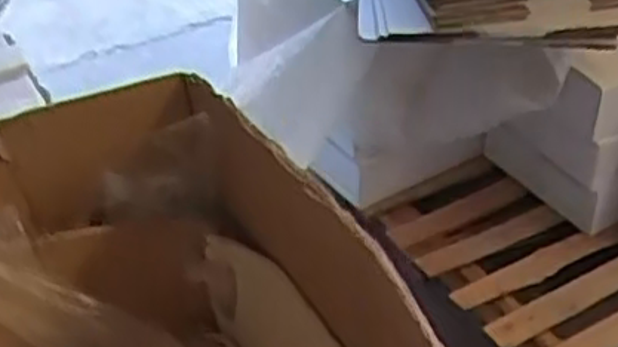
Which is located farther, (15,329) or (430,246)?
(430,246)

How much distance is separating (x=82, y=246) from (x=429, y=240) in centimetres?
116.3

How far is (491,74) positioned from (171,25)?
1266mm

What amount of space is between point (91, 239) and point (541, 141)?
3.633 ft

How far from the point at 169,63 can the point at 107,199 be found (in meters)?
1.911

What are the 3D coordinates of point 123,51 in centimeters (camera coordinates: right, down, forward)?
(-48.0, -32.0, 248.1)

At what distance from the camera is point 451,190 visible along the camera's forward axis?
1703mm

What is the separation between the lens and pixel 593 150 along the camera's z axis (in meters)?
1.521

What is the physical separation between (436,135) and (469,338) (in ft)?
1.128

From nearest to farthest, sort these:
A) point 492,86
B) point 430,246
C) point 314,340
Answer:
point 314,340, point 492,86, point 430,246

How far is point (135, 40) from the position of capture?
2452 mm

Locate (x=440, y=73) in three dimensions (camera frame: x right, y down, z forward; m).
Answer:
(0.205, -0.155, 1.429)

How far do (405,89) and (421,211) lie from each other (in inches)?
11.90

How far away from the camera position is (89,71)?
2.478m

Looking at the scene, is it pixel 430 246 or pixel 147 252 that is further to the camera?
pixel 430 246

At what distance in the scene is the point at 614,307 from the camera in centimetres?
150.7

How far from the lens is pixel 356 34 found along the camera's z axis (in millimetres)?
1397

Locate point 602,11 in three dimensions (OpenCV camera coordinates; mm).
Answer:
(441, -244, 1364)

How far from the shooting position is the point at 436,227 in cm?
167.9

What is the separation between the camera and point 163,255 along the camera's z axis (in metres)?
0.561

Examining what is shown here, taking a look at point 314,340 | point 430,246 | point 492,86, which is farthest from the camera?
point 430,246

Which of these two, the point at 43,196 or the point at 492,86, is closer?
the point at 43,196

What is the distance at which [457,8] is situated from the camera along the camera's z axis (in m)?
1.343
